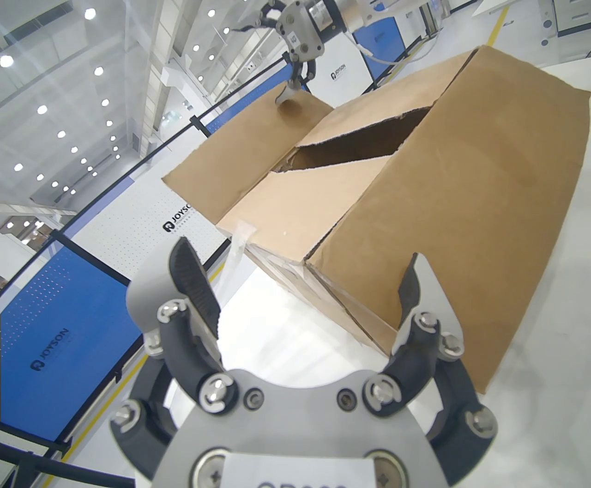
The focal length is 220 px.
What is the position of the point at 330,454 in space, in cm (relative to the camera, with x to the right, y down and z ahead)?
(0.7, 4.7, 4.7)

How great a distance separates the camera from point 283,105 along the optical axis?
0.372 meters

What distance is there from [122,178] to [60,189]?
3936 millimetres

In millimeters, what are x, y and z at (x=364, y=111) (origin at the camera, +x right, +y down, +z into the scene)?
(82, -171, 279)

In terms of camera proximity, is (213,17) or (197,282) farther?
(213,17)

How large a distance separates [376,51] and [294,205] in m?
4.659

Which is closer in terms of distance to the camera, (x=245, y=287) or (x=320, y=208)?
(x=320, y=208)

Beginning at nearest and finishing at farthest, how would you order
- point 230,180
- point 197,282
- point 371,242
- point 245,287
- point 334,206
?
point 197,282 → point 371,242 → point 334,206 → point 230,180 → point 245,287

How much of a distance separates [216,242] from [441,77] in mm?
2414

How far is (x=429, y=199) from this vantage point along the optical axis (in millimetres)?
146

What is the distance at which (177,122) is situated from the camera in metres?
4.830

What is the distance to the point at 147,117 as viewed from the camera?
192.03 inches

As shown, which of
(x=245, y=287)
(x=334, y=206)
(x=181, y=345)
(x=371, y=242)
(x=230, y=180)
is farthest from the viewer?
(x=245, y=287)

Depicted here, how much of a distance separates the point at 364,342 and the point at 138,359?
2.479 meters

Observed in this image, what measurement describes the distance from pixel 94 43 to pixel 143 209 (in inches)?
169.47

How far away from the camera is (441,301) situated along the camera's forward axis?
0.093 m

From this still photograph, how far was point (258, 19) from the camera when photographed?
30.1 centimetres

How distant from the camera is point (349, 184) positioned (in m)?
0.166

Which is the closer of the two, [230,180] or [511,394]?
[511,394]

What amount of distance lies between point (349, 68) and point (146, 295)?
4290 millimetres

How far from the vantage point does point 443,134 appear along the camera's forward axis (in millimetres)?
162

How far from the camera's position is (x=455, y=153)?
6.22 inches

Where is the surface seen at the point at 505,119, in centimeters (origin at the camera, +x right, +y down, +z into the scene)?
(17.1, -10.5, 17.0)
